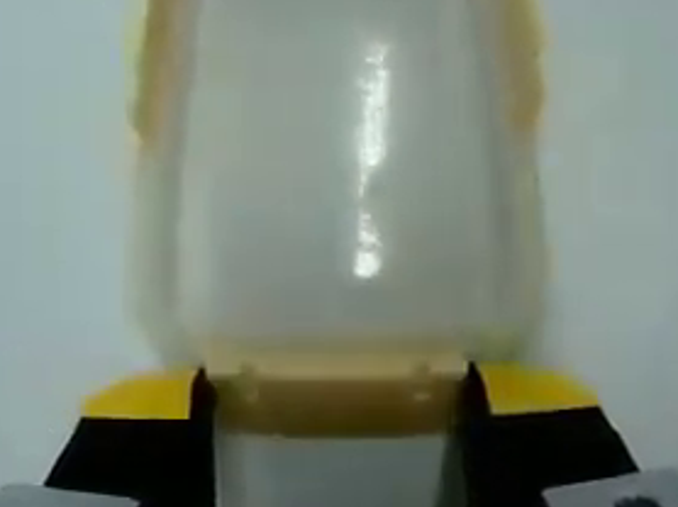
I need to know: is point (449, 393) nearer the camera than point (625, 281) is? yes
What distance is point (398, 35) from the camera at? It's about 143 millimetres away.
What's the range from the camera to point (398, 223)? 137 millimetres from the camera.
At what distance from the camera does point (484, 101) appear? That's 139 millimetres.
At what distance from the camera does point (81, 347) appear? Point (81, 347) sits about 136 millimetres away.
